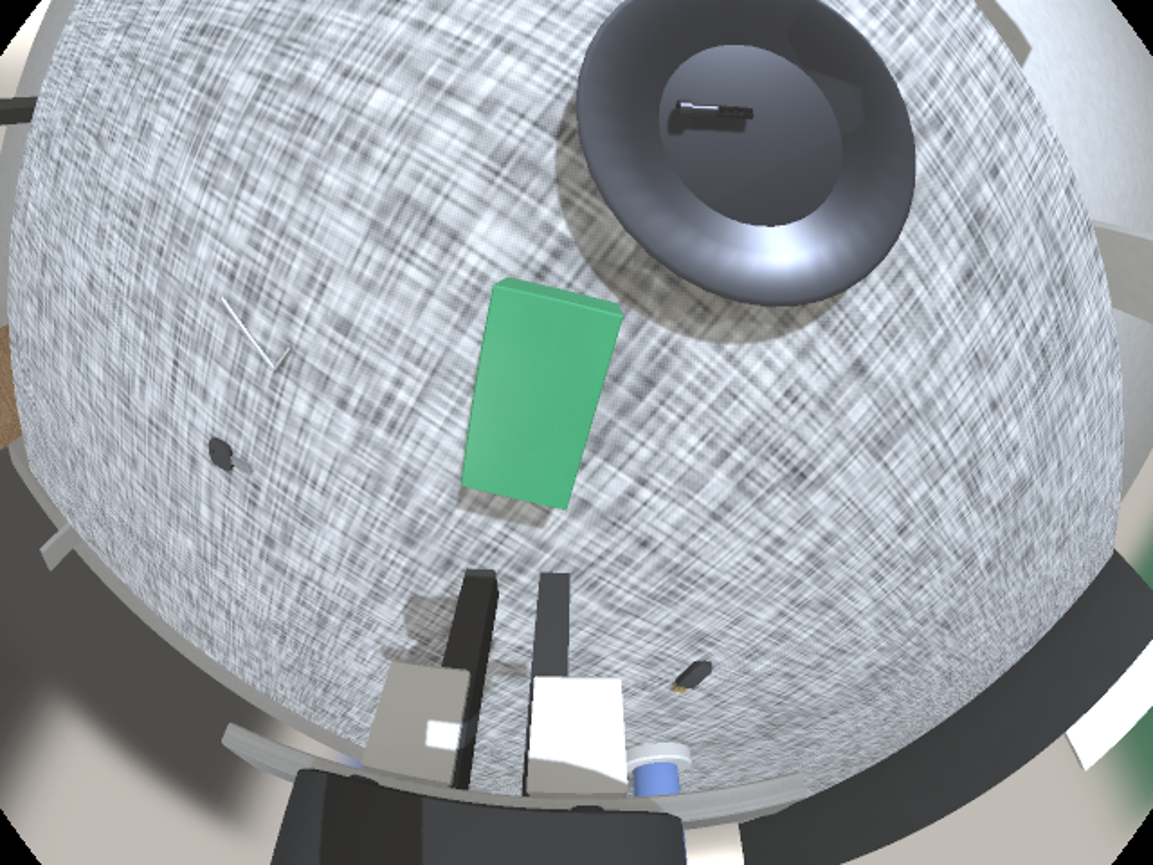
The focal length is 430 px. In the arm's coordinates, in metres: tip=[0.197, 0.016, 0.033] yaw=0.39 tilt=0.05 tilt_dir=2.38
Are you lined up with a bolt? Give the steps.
Bolt: at (710, 110)
Where the gripper would land: (546, 436)
Gap right in the image ≈ 0.068 m
Gap up in the image ≈ 0.148 m
Image right, in the arm's axes = (cos(yaw), sin(yaw)) = (cos(0.39), sin(0.39)) = (0.925, 0.380)
Image up, in the arm's axes = (-sin(yaw), cos(yaw)) = (-0.380, 0.925)
Move = gap right × image right + gap up × image up = 0.068 × (0.925, 0.380) + 0.148 × (-0.380, 0.925) = (0.007, 0.163) m
Target = tip + move = (0.197, 0.016) + (0.007, 0.163) = (0.204, 0.179) m
Distance to move = √(0.007² + 0.163²) = 0.163 m
Lined up (within 0.02 m)? 0.163 ≥ 0.02, so no
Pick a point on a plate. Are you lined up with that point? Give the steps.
Plate: at (757, 177)
Where the gripper would land: (546, 436)
Gap right in the image ≈ 0.093 m
Gap up in the image ≈ 0.122 m
Image right, in the arm's axes = (cos(yaw), sin(yaw)) = (cos(0.39), sin(0.39)) = (0.925, 0.380)
Image up, in the arm's axes = (-sin(yaw), cos(yaw)) = (-0.380, 0.925)
Move = gap right × image right + gap up × image up = 0.093 × (0.925, 0.380) + 0.122 × (-0.380, 0.925) = (0.040, 0.148) m
Target = tip + move = (0.197, 0.016) + (0.040, 0.148) = (0.237, 0.164) m
Distance to move = √(0.040² + 0.148²) = 0.153 m
Lined up (within 0.02 m)? 0.153 ≥ 0.02, so no
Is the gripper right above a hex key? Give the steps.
Hex key: at (253, 341)
Where the gripper would land: (546, 436)
Gap right in the image ≈ -0.182 m
Gap up in the image ≈ 0.042 m
Image right, in the arm's axes = (cos(yaw), sin(yaw)) = (cos(0.39), sin(0.39)) = (0.925, 0.380)
Image up, in the arm's axes = (-sin(yaw), cos(yaw)) = (-0.380, 0.925)
Move = gap right × image right + gap up × image up = -0.182 × (0.925, 0.380) + 0.042 × (-0.380, 0.925) = (-0.184, -0.030) m
Target = tip + move = (0.197, 0.016) + (-0.184, -0.030) = (0.013, -0.014) m
Distance to move = √((-0.184)² + (-0.030)²) = 0.186 m
Lined up (within 0.02 m)? 0.186 ≥ 0.02, so no
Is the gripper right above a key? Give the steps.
Key: at (226, 456)
Where the gripper would land: (546, 436)
Gap right in the image ≈ -0.240 m
Gap up in the image ≈ -0.040 m
Image right, in the arm's axes = (cos(yaw), sin(yaw)) = (cos(0.39), sin(0.39)) = (0.925, 0.380)
Image up, in the arm's axes = (-sin(yaw), cos(yaw)) = (-0.380, 0.925)
Move = gap right × image right + gap up × image up = -0.240 × (0.925, 0.380) + (-0.040) × (-0.380, 0.925) = (-0.207, -0.128) m
Target = tip + move = (0.197, 0.016) + (-0.207, -0.128) = (-0.010, -0.112) m
Distance to move = √((-0.207)² + (-0.128)²) = 0.243 m
Lined up (within 0.02 m)? 0.243 ≥ 0.02, so no
